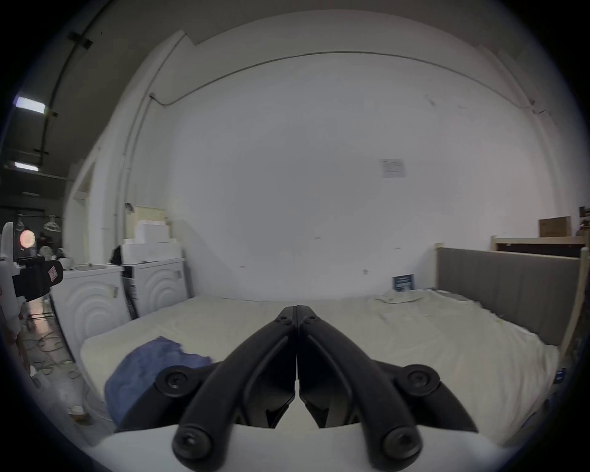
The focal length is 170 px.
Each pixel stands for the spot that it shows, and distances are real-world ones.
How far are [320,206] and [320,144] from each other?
1.741ft

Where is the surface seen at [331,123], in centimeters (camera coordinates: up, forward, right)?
(98.1, 129.5, 31.7)

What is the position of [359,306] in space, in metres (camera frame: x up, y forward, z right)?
(-0.437, 0.983, 0.400)

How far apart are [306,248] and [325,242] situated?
5.78 inches

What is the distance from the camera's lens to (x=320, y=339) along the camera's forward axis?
7.3 cm

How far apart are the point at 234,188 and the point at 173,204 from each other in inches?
32.38

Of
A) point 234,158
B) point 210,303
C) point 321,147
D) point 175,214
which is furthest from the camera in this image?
point 175,214

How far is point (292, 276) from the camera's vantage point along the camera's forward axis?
1.328m

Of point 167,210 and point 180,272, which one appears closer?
point 180,272

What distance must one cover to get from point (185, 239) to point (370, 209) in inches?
68.38

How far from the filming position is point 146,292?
0.942 m

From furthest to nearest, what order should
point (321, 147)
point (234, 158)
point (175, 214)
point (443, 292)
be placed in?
point (175, 214), point (234, 158), point (321, 147), point (443, 292)

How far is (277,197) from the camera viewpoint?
4.494 feet

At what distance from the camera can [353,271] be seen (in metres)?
1.241

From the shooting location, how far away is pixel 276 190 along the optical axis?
1.373 metres

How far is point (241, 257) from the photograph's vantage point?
1421mm

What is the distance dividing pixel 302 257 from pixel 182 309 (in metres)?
0.979

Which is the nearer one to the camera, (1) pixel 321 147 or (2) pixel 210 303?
(2) pixel 210 303

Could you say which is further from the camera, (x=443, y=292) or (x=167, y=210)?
(x=167, y=210)

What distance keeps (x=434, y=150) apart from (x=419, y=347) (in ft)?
5.151

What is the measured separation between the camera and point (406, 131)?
3.823ft

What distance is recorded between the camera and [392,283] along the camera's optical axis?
1.175 meters

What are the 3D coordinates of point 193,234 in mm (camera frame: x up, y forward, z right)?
(18, 1538, -1006)
